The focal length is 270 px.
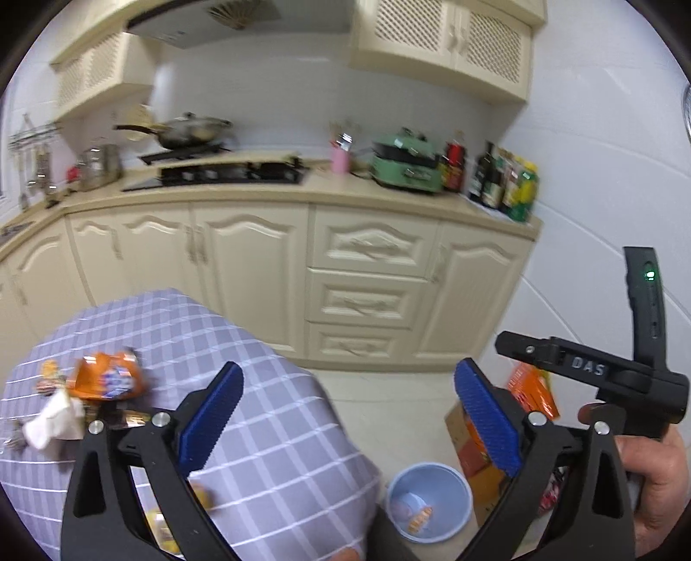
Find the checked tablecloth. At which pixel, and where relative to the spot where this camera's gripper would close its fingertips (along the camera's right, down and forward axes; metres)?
(277, 414), offset (-0.072, 0.094, 0.114)

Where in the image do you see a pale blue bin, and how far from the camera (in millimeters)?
(428, 501), 647 millimeters

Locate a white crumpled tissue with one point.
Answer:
(54, 421)

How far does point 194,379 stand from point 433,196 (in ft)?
2.92

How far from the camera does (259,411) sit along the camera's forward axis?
244mm

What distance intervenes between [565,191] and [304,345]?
115.4cm

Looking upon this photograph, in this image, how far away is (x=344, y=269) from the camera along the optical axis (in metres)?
0.88

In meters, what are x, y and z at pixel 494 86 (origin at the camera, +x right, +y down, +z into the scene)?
(0.592, -0.816, 0.710)

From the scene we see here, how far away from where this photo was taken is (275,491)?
175mm

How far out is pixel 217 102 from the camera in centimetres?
96.8

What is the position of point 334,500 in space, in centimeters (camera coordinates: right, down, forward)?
(-1.1, 18.2, 17.6)

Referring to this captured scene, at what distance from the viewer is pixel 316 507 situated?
16.8 centimetres

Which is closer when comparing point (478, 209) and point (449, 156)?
point (478, 209)

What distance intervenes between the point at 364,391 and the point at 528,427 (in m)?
1.12

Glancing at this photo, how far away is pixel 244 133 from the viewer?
108.2 cm

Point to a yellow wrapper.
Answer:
(203, 496)

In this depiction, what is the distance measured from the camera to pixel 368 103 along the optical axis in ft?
3.36

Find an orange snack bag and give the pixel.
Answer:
(108,378)

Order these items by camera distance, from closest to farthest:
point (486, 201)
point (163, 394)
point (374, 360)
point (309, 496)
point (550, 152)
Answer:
point (309, 496), point (163, 394), point (550, 152), point (486, 201), point (374, 360)

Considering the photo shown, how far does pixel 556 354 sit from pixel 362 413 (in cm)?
101.5

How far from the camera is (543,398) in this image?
65.9 centimetres
